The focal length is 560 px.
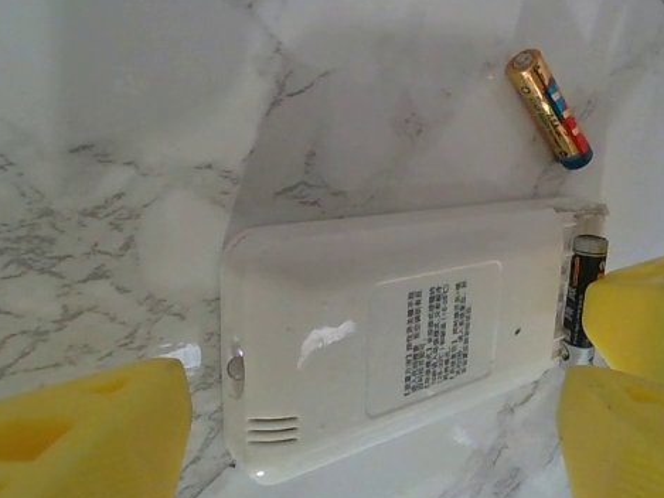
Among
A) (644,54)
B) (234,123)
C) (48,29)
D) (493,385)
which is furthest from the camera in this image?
(644,54)

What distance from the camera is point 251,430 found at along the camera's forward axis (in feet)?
0.37

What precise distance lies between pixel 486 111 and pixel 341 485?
0.11 m

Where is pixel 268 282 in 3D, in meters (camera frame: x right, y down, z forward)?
(-0.012, 0.006, 0.108)

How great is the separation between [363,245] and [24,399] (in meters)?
0.07

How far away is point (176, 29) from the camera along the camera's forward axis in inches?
4.00

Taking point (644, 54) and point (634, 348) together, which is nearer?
point (634, 348)

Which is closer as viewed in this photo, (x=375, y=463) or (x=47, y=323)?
(x=47, y=323)

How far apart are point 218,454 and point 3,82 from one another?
8.5cm

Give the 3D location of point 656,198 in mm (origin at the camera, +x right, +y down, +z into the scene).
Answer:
(132, -20, 215)

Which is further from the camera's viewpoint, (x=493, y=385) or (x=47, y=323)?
(x=493, y=385)

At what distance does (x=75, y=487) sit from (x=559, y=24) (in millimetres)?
166

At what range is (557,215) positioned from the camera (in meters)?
0.15

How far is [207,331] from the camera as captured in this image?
11.8 cm

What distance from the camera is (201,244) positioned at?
11.3cm

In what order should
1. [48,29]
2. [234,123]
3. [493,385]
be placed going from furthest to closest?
[493,385] > [234,123] > [48,29]

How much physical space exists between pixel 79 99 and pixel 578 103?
0.484 ft

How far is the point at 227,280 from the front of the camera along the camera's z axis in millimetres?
114

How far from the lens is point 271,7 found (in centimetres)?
11.0

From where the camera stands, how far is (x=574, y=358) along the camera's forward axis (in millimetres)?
169

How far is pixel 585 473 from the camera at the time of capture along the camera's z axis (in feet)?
0.28

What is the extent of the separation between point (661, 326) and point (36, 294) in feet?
0.42

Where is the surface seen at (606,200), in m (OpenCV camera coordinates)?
(0.100, -0.018, 0.194)
